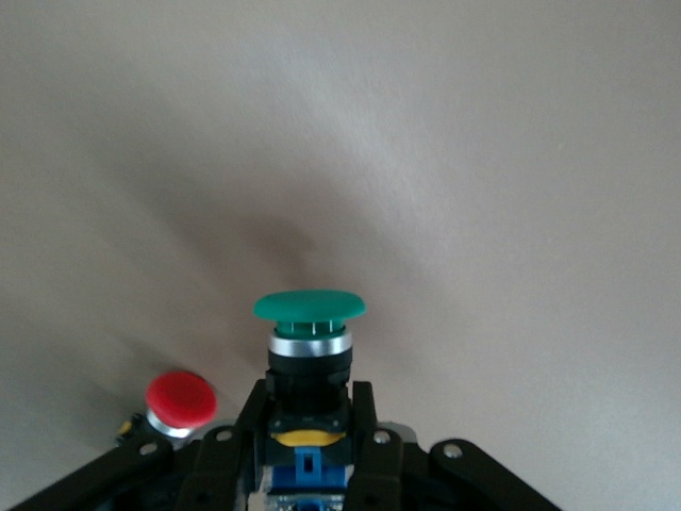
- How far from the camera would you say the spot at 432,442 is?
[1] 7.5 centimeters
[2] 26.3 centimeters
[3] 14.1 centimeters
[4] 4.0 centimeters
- 2
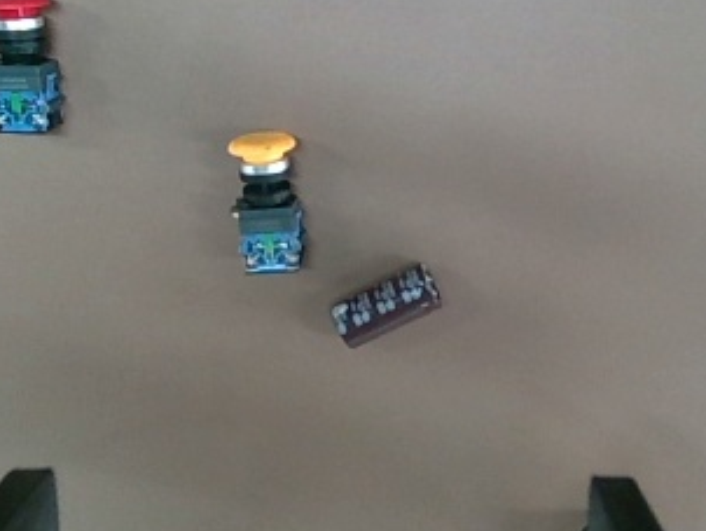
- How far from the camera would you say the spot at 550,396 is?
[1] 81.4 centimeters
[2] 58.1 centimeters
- 2
